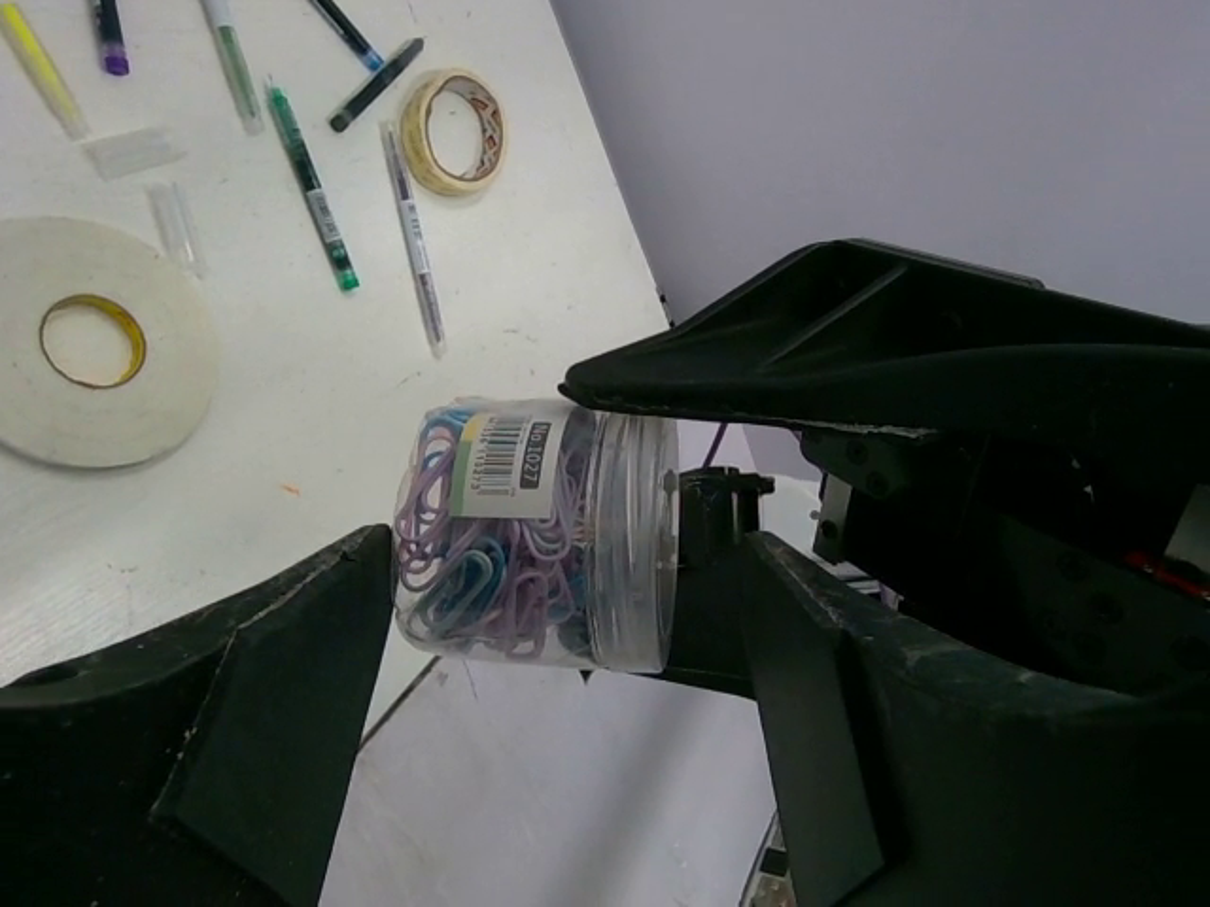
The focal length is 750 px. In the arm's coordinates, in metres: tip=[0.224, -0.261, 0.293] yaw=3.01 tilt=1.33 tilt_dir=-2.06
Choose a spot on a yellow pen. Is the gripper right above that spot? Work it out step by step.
Yellow pen: pixel (48, 85)
Going straight down, the gripper lands at: (564, 544)
Error right in the picture ≈ -0.037 m
Error up in the picture ≈ 0.220 m
Picture right, in the arm's axes = (cos(yaw), sin(yaw)) = (cos(3.01), sin(3.01)) = (-0.991, 0.131)
Picture up, in the arm's axes = (-sin(yaw), cos(yaw)) = (-0.131, -0.991)
Move = error right × picture right + error up × picture up = -0.037 × (-0.991, 0.131) + 0.220 × (-0.131, -0.991) = (0.008, -0.223) m
Target = tip + move = (0.224, -0.261) + (0.008, -0.223) = (0.232, -0.484) m
Length of the move = √(0.008² + (-0.223)²) = 0.223 m
Lined up (within 0.02 m)? 0.223 ≥ 0.02, so no
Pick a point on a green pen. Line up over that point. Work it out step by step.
Green pen: pixel (288, 127)
Going straight down, the gripper lands at: (564, 544)
Error right in the picture ≈ 0.071 m (as if seen from straight overhead; perspective puts the point's pixel left of the landing spot)
Error up in the picture ≈ 0.268 m
Picture right, in the arm's axes = (cos(yaw), sin(yaw)) = (cos(3.01), sin(3.01)) = (-0.991, 0.131)
Picture up, in the arm's axes = (-sin(yaw), cos(yaw)) = (-0.131, -0.991)
Move = error right × picture right + error up × picture up = 0.071 × (-0.991, 0.131) + 0.268 × (-0.131, -0.991) = (-0.105, -0.256) m
Target = tip + move = (0.224, -0.261) + (-0.105, -0.256) = (0.119, -0.517) m
Length of the move = √((-0.105)² + (-0.256)²) = 0.277 m
Lined up before the move (within 0.02 m)? 0.277 ≥ 0.02, so no
